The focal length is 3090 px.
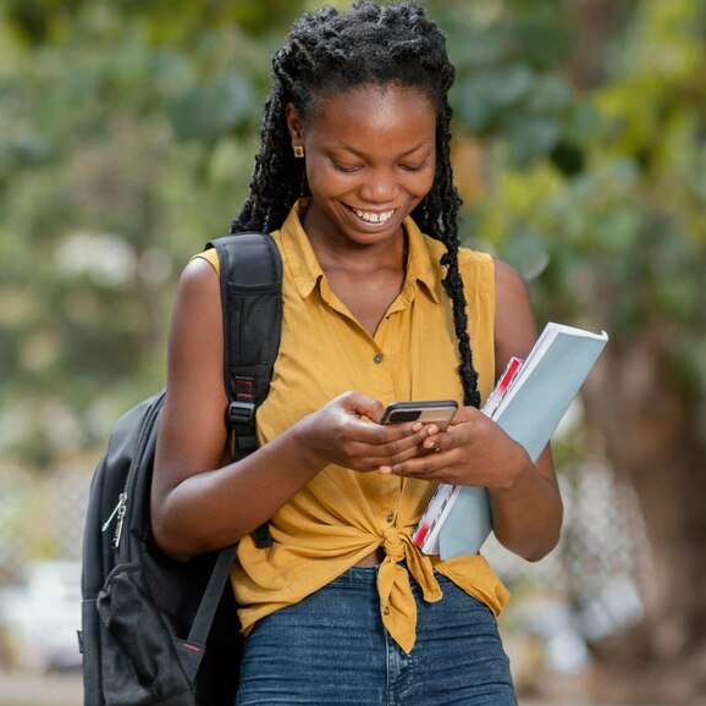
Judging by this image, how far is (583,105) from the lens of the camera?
9.87 m

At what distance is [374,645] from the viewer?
14.1 ft

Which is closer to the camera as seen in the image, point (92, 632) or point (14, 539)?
point (92, 632)

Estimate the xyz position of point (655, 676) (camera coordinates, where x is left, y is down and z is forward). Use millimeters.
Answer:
(-1886, 2016, 19259)

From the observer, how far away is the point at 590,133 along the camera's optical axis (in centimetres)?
988

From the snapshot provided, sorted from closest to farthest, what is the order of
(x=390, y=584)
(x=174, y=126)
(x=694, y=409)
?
(x=390, y=584)
(x=174, y=126)
(x=694, y=409)

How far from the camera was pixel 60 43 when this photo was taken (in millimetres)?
13051

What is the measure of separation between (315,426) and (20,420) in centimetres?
2814

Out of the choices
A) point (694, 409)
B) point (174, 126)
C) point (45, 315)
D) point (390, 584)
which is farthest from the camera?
point (45, 315)

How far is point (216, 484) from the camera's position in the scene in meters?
4.37

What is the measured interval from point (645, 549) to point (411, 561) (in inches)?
653

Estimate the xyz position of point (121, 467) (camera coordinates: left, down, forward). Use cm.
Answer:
(36, 18, 485)

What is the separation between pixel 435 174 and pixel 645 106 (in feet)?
26.3

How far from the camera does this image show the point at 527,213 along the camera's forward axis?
35.0ft

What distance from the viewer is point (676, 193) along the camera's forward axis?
16.4 m

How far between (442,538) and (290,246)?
1.88ft

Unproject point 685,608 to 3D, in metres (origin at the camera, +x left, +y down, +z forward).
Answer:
(-2.08, 1.60, 19.26)

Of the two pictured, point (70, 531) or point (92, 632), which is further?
point (70, 531)

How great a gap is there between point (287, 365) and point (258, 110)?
5.38 m

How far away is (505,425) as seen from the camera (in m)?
4.47

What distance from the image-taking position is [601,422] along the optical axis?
63.3 feet

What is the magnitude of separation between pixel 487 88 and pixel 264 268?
518 centimetres

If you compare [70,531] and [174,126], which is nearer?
[174,126]
